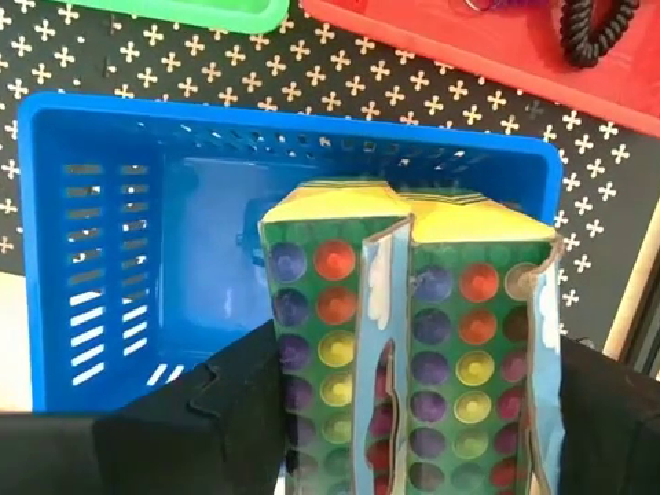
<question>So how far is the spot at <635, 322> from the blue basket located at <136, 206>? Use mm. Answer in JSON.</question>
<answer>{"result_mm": 349}</answer>
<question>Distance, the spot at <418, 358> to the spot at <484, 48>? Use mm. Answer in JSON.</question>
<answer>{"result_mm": 142}</answer>
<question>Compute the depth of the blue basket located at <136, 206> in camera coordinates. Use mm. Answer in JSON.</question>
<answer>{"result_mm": 165}</answer>
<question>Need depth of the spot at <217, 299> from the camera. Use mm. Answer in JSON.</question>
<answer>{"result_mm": 186}</answer>
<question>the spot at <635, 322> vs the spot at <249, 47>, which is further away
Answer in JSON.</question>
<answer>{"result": "spot at <635, 322>"}</answer>
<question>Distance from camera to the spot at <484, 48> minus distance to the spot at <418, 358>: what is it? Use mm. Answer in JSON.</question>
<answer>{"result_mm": 95}</answer>
